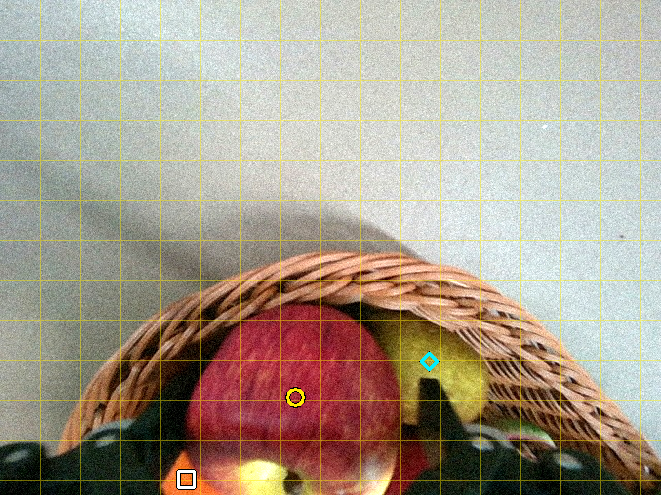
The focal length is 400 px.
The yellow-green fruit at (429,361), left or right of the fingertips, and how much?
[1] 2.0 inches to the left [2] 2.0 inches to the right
2
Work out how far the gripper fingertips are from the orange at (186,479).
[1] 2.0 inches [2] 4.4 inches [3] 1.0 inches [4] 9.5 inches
1
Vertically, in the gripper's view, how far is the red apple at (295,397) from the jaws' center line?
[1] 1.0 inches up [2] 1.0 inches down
1
